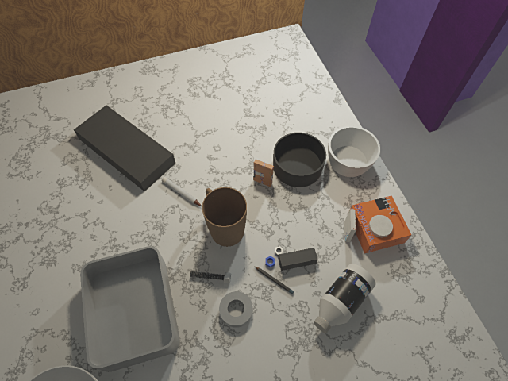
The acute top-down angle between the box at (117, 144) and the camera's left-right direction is 39 deg.
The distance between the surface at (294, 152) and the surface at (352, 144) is 14 cm.
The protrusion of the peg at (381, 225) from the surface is 1 cm.
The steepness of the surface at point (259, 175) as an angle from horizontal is 90 deg.
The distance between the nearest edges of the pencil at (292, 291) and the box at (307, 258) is 2 cm.
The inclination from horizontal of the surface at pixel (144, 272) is 0 deg.
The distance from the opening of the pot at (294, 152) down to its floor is 5 cm.
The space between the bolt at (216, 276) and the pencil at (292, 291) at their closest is 5 cm.
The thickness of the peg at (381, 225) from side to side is 5 cm.
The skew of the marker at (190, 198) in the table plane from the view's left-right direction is 37 deg.
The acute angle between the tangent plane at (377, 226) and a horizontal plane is 0 deg.
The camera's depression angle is 60 deg.
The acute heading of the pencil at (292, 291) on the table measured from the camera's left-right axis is 35 deg.
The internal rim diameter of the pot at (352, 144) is 11 cm.
